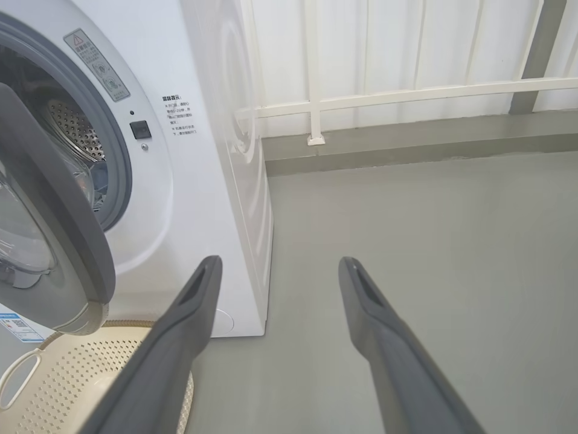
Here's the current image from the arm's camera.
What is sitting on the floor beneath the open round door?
A cream basket with small holes sits beneath the open door.
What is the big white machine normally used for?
It is normally used for doing laundry.
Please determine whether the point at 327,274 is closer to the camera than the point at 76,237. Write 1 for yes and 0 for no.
0
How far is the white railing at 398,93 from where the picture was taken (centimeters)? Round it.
~124 centimeters.
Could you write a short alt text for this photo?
A gripper reaches over a grey floor beside a white front-loading appliance with its round door open.
